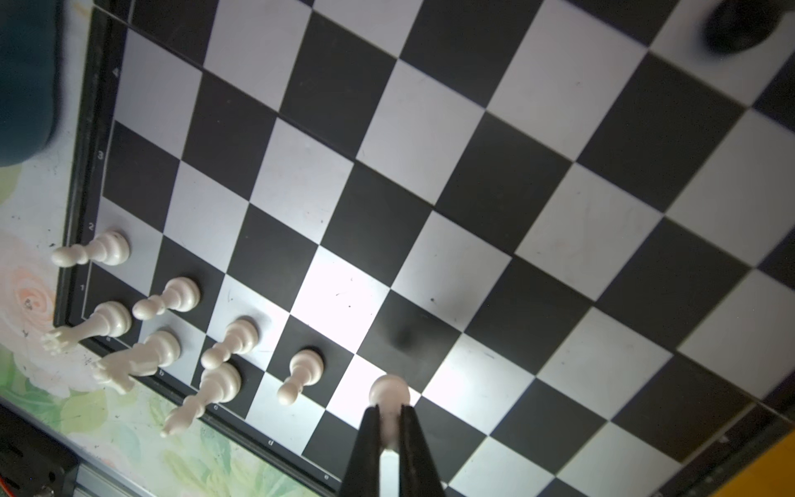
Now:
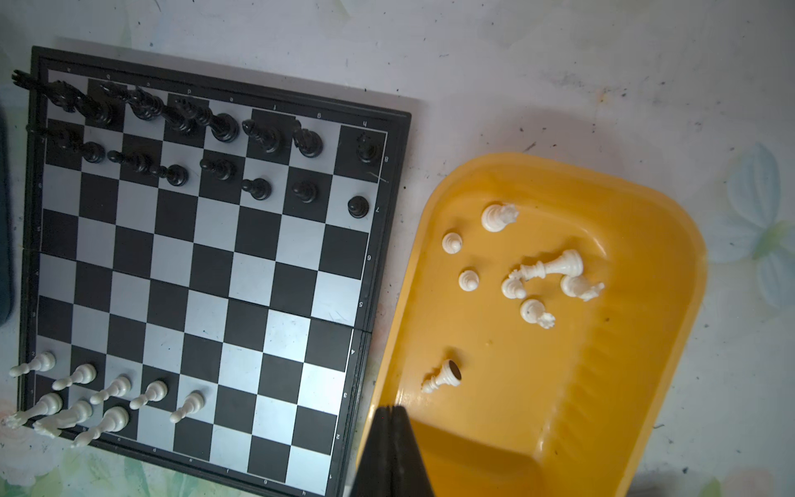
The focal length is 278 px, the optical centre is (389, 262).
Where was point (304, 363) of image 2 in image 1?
[610, 423]
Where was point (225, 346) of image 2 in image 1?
[464, 339]
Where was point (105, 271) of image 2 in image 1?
[261, 114]
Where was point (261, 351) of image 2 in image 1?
[533, 373]
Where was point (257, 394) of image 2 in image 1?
[489, 435]
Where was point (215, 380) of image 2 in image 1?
[418, 387]
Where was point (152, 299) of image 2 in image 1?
[345, 203]
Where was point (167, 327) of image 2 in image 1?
[358, 267]
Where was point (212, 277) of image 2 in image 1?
[493, 203]
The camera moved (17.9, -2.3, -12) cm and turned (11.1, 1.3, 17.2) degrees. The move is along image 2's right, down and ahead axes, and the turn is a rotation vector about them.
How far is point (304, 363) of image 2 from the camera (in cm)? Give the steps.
Same point in image 1: (610, 423)
Lens distortion: small, but non-square pixels can throw off triangulation
Estimated depth ≈ 22.9 cm
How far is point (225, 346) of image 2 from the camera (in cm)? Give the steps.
Same point in image 1: (464, 339)
Lens distortion: small
Corrected for the turn = (464, 339) rotated by (-11.1, -1.3, -17.2) degrees = (491, 372)
Parallax in x = 491 - 225 = 266 px
Pixels from centre = 491 - 389 = 102 px
Depth = (focal length × move right - pixels from centre × move ahead) / parallax = (278 × 17.9 - 102 × (-12)) / 266 = (4976.2 - (-1224)) / 266 = 6200.2 / 266 = 23.3 cm
